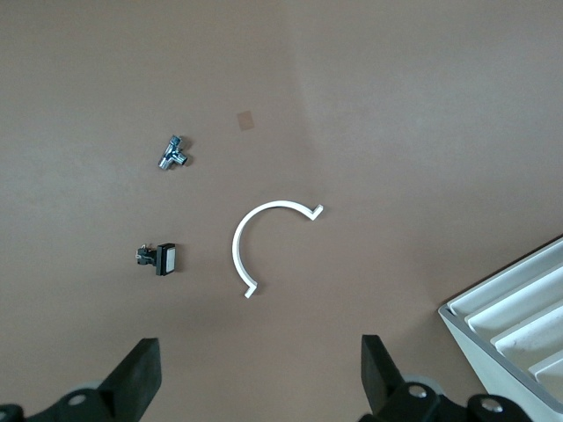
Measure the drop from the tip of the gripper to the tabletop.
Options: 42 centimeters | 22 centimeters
42 centimeters
